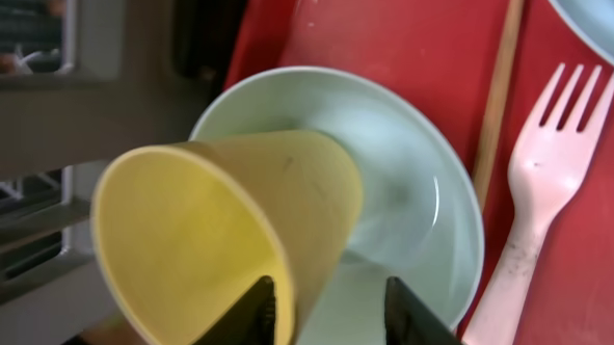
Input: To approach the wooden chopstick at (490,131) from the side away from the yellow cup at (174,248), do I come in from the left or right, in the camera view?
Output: Right
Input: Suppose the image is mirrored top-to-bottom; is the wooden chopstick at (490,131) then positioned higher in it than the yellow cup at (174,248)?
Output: No
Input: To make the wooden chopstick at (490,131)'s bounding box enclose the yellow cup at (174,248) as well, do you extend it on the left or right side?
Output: Left
